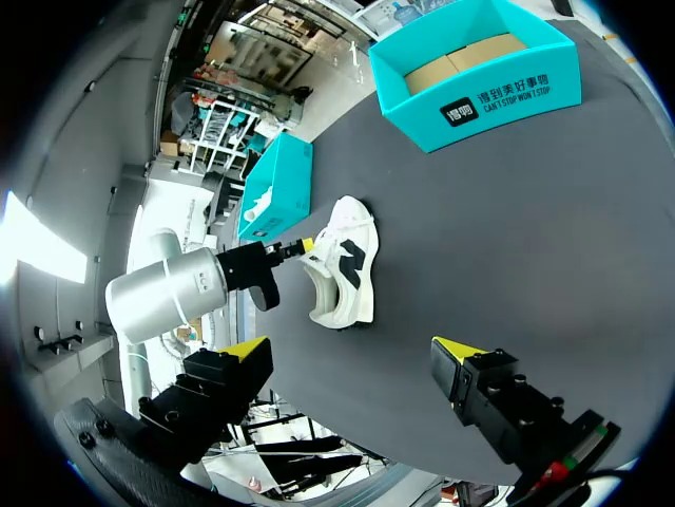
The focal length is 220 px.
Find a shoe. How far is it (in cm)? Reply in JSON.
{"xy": [339, 264], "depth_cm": 42.1}
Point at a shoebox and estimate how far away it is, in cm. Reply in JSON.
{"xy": [282, 169], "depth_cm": 63.6}
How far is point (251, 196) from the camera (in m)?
0.911
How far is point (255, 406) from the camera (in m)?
1.857
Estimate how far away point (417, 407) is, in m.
0.340
